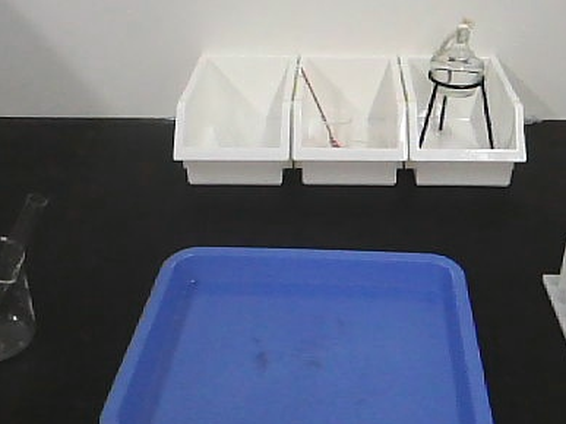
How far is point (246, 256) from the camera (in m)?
0.812
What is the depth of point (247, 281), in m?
0.809
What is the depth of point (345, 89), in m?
1.151
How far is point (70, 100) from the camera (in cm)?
118.2
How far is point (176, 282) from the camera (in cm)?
78.4
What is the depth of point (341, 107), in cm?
116.1
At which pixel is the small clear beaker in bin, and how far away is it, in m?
(325, 130), 1.114 m
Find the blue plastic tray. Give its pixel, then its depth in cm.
(252, 347), 72.5 cm
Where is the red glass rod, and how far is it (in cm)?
(322, 111), 114.4 cm
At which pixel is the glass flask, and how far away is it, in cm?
(458, 66), 101.8 cm
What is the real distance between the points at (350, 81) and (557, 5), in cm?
34.1
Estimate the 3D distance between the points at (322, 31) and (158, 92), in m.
0.285
